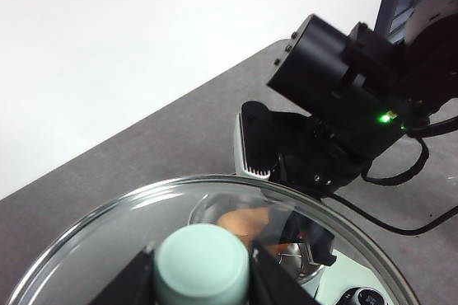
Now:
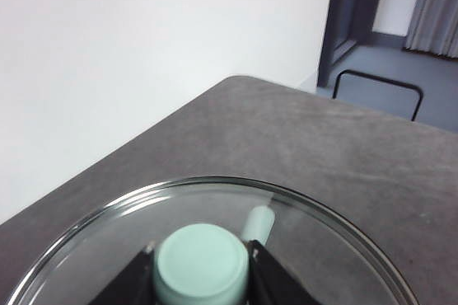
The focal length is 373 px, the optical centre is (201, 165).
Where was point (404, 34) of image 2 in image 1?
out of view
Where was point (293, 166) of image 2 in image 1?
hidden
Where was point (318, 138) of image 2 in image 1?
hidden
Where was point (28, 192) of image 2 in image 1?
[98, 134]
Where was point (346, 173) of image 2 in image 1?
hidden
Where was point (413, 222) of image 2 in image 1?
[441, 183]
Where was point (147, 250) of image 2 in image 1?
on the gripper
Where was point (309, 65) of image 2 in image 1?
hidden
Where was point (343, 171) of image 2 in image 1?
hidden
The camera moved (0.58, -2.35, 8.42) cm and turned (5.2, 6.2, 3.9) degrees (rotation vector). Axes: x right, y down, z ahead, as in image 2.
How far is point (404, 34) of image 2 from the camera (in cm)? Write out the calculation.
In image 1: out of view, so can't triangulate
Depth by eye ~ 302.8 cm
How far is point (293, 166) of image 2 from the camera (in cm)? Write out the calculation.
In image 1: hidden, so can't triangulate
Depth by eye ~ 69.3 cm
